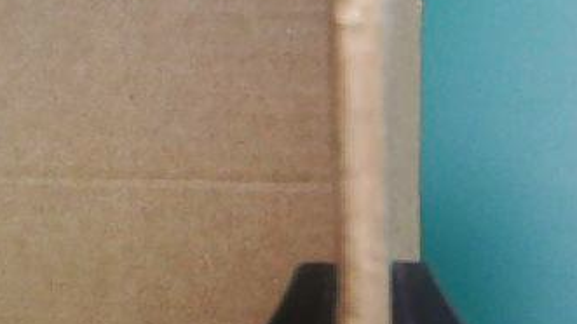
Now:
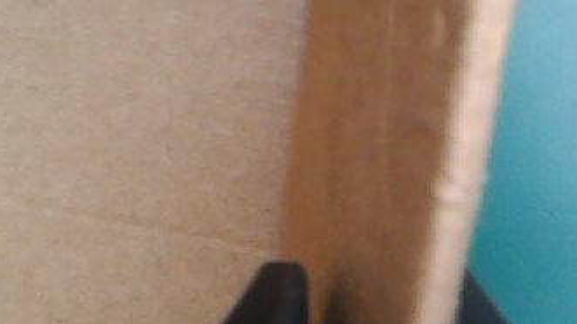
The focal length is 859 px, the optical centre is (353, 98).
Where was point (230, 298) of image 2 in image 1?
[272, 247]
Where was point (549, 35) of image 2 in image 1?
[440, 143]
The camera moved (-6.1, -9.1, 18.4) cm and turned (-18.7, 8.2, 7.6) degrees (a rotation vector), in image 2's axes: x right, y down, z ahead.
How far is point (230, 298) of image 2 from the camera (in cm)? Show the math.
Same point in image 1: (272, 247)
Lens distortion: small
Without the rotation = (272, 247) rotated by (18.7, -8.2, -7.6) degrees = (148, -17)
Shift in y = -17 - 298 = -315 px
Pixels from centre = -17 - 98 = -115 px
Depth = (focal length * move down - pixels from centre * move ahead) / shift = (859 * (-9.1) - (-115) * 18.4) / (-315) = (-7816.9 - (-2116)) / (-315) = -5700.9 / (-315) = 18.1 cm
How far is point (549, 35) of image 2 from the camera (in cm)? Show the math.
Same point in image 1: (440, 143)
Lens distortion: small
Without the rotation = (440, 143) rotated by (18.7, -8.2, -7.6) degrees = (303, -147)
Shift in x = 303 - 549 = -246 px
Pixels from centre = 303 - 353 = -50 px
Depth = (focal length * move right - pixels from centre * move ahead) / shift = (859 * (-6.1) - (-50) * 18.4) / (-246) = (-5239.9 - (-920)) / (-246) = -4319.9 / (-246) = 17.6 cm
